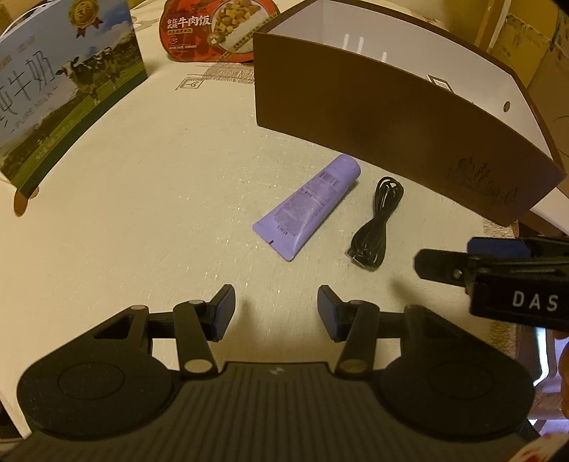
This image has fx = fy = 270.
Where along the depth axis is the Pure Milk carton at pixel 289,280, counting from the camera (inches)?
I don't see a Pure Milk carton.

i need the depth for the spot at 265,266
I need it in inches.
Around 9 inches.

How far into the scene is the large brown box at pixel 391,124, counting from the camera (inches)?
Around 9 inches.

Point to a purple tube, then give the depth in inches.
309,210, 9 inches

